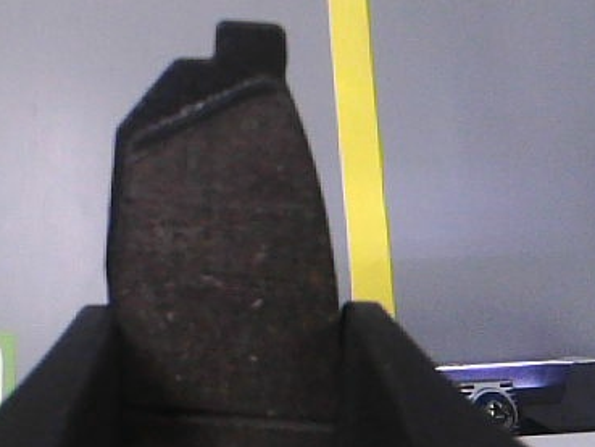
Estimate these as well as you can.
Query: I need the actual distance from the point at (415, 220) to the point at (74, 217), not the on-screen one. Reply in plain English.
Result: Straight line: 45.8 cm.
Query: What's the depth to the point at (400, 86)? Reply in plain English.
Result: It's roughly 110.9 cm from the lens.
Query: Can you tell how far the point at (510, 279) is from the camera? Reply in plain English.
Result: 109.0 cm or so.
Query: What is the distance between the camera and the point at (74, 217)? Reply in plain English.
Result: Looks like 105.4 cm.
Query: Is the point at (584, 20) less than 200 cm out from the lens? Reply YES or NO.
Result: YES.
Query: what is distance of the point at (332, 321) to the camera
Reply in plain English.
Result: Roughly 12.1 cm.
